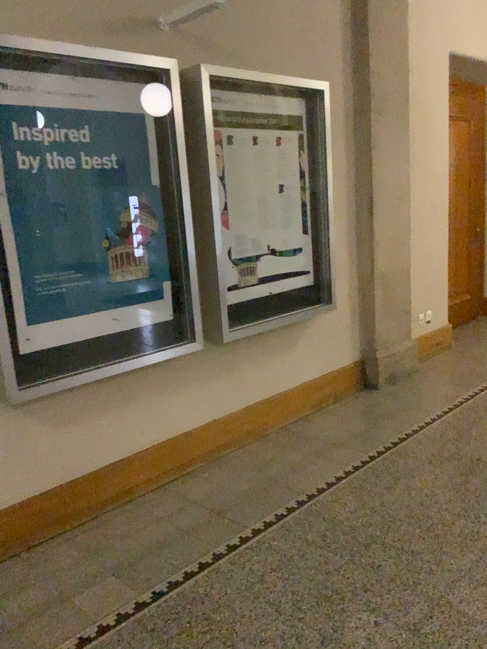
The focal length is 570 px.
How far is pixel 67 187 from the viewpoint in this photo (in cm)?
260

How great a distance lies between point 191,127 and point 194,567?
7.09 ft

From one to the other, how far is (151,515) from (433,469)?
1501 millimetres

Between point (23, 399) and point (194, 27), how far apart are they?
84.5 inches

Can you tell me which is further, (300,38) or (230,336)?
(300,38)

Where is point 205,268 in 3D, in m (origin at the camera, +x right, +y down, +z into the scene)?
(-0.21, -0.31, 3.18)

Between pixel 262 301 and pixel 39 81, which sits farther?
pixel 262 301

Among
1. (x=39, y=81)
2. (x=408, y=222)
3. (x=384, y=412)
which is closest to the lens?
(x=39, y=81)

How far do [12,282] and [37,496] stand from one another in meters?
1.02

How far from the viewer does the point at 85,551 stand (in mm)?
2578

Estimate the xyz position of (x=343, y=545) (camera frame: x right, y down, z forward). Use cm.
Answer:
(43, 95, 248)

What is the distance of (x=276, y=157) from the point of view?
3.57 meters

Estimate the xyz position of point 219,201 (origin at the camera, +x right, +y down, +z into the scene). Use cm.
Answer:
(-14, -70, 325)

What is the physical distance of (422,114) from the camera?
4883 millimetres

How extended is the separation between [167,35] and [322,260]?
1724 mm

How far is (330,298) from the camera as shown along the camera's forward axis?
4064 mm

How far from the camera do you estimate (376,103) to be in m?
4.22

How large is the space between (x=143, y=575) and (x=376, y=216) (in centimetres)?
301

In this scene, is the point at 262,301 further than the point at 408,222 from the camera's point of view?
No

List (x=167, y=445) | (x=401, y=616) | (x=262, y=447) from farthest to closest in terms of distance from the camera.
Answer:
(x=262, y=447), (x=167, y=445), (x=401, y=616)

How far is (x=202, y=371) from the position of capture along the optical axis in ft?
11.2

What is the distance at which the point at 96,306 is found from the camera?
2780mm

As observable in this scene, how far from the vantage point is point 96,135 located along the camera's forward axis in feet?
8.82
